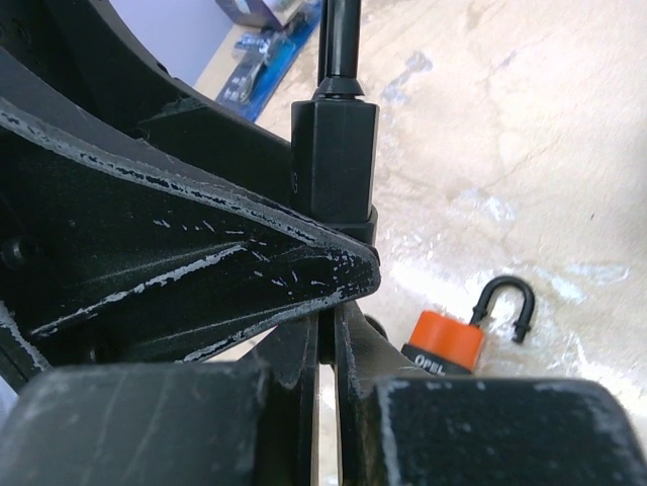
Could you work out the distance between the spot at (105, 51) and the spot at (222, 132)?
A. 2 cm
B. 1 cm
C. 4 cm
Answer:
C.
Tell me how far into the scene the spot at (222, 132) sits, measured from the camera.
A. 30 cm
B. 14 cm
Answer:
B.
Tell me the distance between the camera and the spot at (93, 118).
A. 15 cm
B. 4 cm
C. 8 cm
D. 2 cm
Answer:
C.
Determine whether the spot at (36, 160) is located at a distance greater than 20 cm from the camera.
A. No
B. Yes
Answer:
A.
What distance separates the spot at (50, 250) from the camera?
A. 14 cm
B. 9 cm
Answer:
B.
how far away is the spot at (355, 266) from the camera in this shot
A. 10 cm
B. 3 cm
C. 5 cm
Answer:
A.
Along the viewing direction, how far away is the spot at (535, 149)?
A. 28 cm
B. 246 cm
C. 58 cm
D. 119 cm
Answer:
A.
Length of the straight line joining the spot at (535, 149) and the spot at (36, 160)?
A. 30 cm
B. 9 cm
C. 17 cm
D. 5 cm
Answer:
A.
